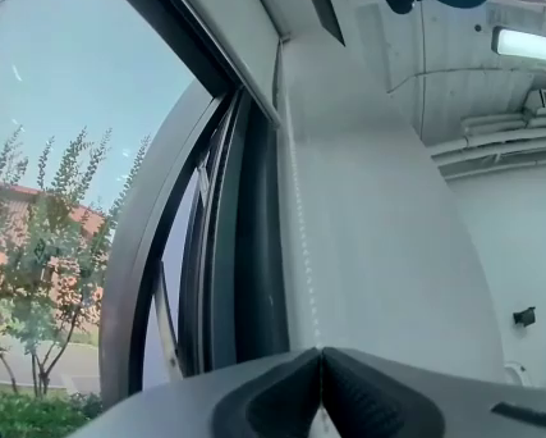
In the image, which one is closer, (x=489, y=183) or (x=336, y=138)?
(x=336, y=138)

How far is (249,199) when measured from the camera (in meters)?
0.281

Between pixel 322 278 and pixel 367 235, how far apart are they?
74 mm

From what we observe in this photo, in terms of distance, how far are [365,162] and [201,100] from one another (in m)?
0.395

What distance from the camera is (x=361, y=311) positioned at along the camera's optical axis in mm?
170

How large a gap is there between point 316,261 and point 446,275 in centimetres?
14.8

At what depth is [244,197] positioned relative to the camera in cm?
28.6

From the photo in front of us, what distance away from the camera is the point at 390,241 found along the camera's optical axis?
0.185 m

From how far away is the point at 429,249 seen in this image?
0.516ft

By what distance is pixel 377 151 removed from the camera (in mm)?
248

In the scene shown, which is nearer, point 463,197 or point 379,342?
point 379,342

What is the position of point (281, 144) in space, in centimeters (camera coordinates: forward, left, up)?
(37.0, -1.4, 14.3)

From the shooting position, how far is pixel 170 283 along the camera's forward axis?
10.70 inches

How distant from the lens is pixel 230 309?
0.190 metres

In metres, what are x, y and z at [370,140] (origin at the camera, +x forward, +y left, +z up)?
(0.265, -0.140, 0.125)

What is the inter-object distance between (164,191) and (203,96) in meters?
0.260

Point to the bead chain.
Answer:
[304, 251]

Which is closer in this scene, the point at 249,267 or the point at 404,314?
the point at 404,314
